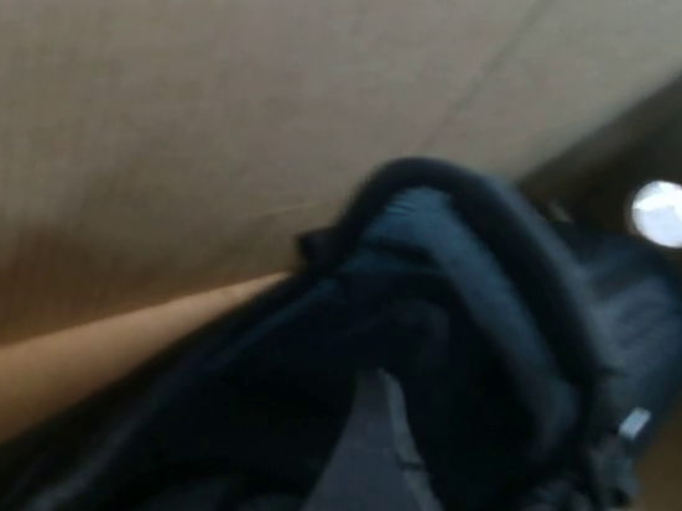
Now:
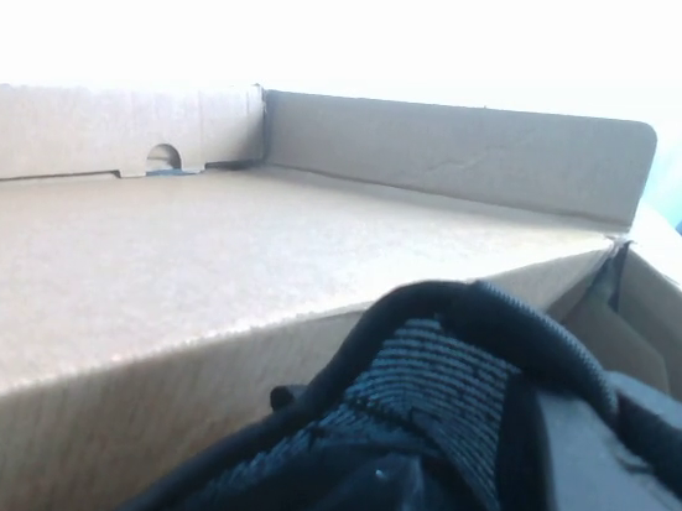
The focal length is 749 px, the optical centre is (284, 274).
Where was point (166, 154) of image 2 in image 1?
out of view
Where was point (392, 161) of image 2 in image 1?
out of view
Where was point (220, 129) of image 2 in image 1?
out of view
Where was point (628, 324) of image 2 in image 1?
out of view
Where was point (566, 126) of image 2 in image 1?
out of view
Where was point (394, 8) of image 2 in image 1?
out of view
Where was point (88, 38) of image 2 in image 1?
out of view
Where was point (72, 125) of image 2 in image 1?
out of view
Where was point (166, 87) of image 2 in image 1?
out of view
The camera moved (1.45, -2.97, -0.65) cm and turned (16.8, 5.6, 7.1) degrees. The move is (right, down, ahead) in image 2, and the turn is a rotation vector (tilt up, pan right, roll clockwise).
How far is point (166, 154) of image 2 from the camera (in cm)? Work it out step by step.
Same point in image 1: out of view, so can't triangulate
Depth by eye ~ 34.6 cm
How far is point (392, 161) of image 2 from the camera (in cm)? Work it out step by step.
Same point in image 1: out of view, so can't triangulate
Depth by eye ~ 33.9 cm
